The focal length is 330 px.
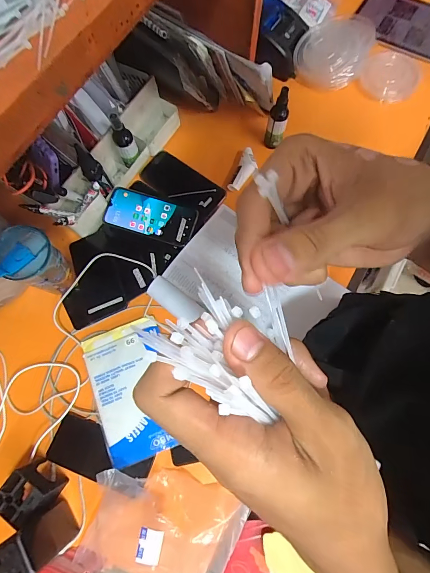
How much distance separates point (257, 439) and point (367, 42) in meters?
0.927

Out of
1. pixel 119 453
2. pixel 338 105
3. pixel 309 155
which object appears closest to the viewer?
pixel 309 155

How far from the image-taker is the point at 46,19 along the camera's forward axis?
0.848ft

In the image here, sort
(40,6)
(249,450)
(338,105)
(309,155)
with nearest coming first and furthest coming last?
(249,450), (309,155), (40,6), (338,105)

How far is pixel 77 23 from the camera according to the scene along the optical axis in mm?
260

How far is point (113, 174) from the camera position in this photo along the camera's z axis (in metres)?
0.671

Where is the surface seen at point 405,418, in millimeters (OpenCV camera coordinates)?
(170, 118, 292)

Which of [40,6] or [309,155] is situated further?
[40,6]

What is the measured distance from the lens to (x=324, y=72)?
708 millimetres

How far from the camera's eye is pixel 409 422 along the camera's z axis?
11.34 inches

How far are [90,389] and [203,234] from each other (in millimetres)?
338

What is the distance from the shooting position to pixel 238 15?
588 mm

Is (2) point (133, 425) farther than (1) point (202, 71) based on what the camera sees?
No

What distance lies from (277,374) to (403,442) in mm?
227

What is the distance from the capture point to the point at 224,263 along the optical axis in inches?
23.50

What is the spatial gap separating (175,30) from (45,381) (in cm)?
62.8

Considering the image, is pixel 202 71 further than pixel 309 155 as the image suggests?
Yes

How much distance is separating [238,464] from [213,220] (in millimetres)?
533

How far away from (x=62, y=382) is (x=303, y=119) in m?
0.800

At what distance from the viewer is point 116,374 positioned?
1.818 ft

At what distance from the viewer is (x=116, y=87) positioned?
59.0cm

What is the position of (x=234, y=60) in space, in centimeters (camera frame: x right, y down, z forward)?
(3.3, -38.2, 55.1)

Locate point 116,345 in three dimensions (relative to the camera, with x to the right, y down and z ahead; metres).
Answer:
(-0.173, 0.103, 0.570)
